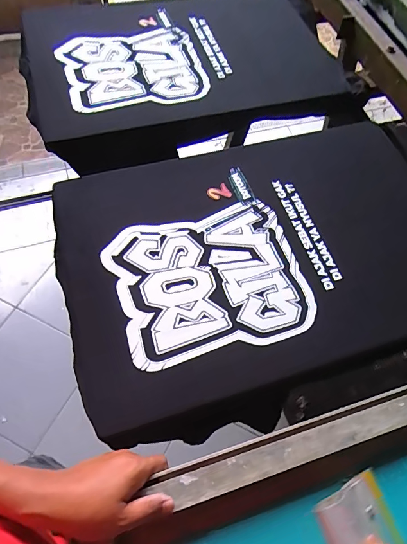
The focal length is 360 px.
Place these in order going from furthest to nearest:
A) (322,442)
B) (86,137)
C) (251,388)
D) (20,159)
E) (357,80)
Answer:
(20,159), (357,80), (86,137), (251,388), (322,442)

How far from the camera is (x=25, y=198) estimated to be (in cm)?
163.8

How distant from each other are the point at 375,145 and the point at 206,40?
420 mm

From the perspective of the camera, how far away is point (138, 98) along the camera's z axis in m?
0.68

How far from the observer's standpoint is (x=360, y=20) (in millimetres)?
770

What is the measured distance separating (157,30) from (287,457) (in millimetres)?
825

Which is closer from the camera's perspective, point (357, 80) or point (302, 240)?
point (302, 240)

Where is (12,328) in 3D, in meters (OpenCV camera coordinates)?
(-0.760, 0.229, 1.456)

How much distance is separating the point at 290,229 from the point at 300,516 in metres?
0.38

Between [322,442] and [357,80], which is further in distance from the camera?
[357,80]

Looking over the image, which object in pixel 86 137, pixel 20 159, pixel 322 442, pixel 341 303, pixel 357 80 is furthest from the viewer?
pixel 20 159

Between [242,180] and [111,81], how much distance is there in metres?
0.32

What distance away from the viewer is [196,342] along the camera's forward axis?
473 millimetres

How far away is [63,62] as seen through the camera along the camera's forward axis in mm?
726

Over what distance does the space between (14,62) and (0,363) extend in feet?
5.53

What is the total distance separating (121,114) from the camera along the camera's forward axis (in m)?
0.68

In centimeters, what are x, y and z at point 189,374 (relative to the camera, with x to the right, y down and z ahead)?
(-1.8, 12.8, 44.6)

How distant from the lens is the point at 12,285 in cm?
148.7

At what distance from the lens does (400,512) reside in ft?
1.26

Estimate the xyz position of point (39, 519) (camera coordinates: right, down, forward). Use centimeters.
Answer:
(-14.6, 22.1, 31.7)

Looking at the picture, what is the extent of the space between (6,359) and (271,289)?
52.67 inches

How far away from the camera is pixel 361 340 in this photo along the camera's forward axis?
18.59 inches

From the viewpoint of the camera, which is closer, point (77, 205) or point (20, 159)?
point (77, 205)
